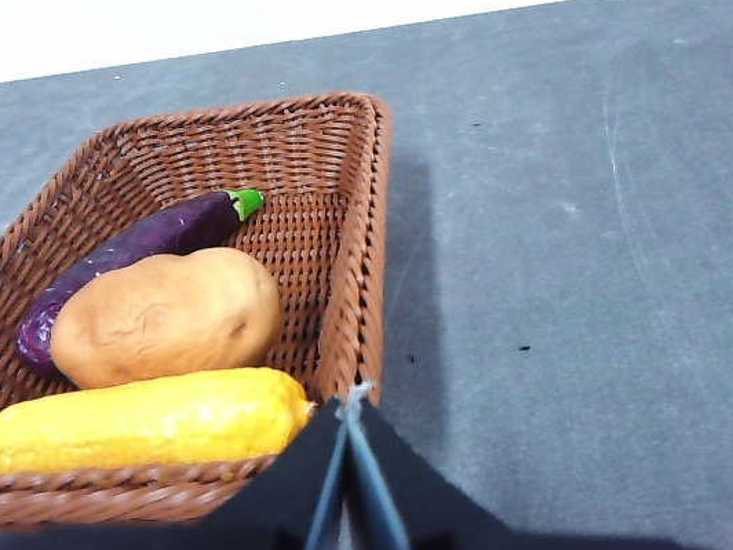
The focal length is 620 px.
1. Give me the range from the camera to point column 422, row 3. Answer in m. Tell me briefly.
Maybe 0.687m.
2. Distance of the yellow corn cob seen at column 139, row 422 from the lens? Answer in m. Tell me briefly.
0.218m.
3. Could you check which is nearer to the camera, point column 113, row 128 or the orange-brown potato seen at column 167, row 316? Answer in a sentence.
I'd say the orange-brown potato seen at column 167, row 316.
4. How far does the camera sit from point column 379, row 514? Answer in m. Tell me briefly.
0.089m from the camera.
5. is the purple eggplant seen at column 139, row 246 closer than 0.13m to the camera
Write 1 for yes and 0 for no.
0
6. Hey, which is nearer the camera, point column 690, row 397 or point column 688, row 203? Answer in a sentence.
That would be point column 690, row 397.
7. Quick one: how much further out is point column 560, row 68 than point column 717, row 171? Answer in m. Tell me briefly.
0.156m more distance.
